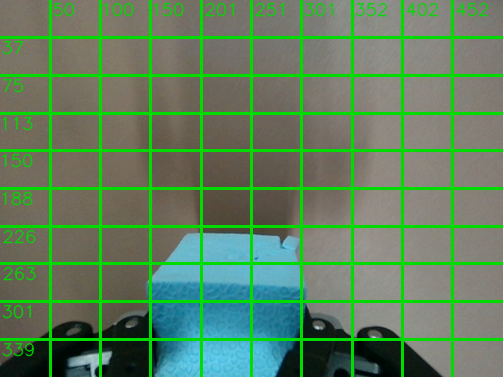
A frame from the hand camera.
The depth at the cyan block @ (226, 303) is 11cm.
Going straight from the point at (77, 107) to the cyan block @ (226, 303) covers 18cm.
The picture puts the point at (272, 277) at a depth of 11cm.
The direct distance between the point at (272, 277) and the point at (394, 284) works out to 12cm.
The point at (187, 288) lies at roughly 11cm from the camera.
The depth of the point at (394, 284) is 19cm.
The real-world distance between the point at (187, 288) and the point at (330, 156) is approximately 12cm.
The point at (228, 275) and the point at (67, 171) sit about 17cm from each other.
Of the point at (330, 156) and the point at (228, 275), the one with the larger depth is the point at (330, 156).
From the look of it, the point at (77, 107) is 21cm from the camera.
